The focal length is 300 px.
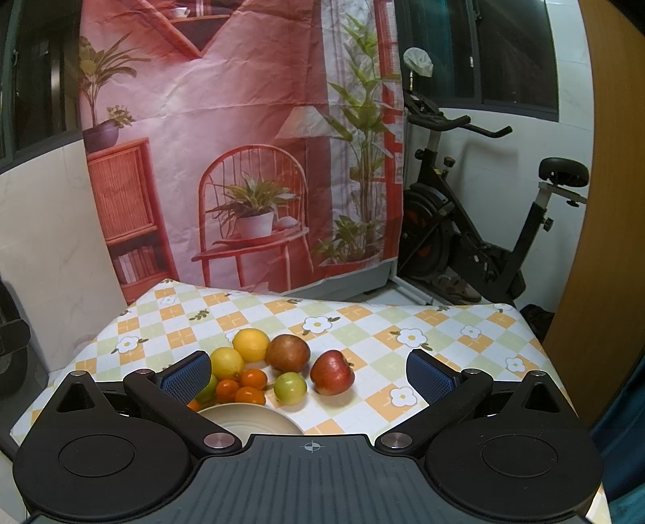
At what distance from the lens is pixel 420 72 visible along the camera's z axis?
1338mm

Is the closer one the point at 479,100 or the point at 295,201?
the point at 295,201

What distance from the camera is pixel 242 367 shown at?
440 mm

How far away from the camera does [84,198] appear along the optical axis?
934mm

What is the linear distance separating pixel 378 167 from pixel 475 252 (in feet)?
1.783

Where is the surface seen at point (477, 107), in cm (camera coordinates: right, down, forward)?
(89.3, -92.5, 121.7)

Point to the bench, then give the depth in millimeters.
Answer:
(403, 323), 563 millimeters

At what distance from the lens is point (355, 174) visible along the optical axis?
117.9cm

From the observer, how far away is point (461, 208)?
3.918 feet

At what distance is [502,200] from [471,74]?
766mm

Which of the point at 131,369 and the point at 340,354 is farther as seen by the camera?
the point at 131,369

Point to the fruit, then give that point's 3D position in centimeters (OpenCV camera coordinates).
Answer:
[289,353], at (-2.9, 10.7, 44.2)

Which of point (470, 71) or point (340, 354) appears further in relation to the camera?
point (470, 71)

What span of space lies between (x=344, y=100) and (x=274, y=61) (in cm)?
32.0

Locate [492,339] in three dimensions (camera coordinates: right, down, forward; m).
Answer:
(0.345, 0.108, 0.486)

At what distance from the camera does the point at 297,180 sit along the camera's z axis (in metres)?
1.069

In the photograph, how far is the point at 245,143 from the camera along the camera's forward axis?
91.6 cm

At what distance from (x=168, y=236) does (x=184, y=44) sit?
651 millimetres

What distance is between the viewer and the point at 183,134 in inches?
31.63
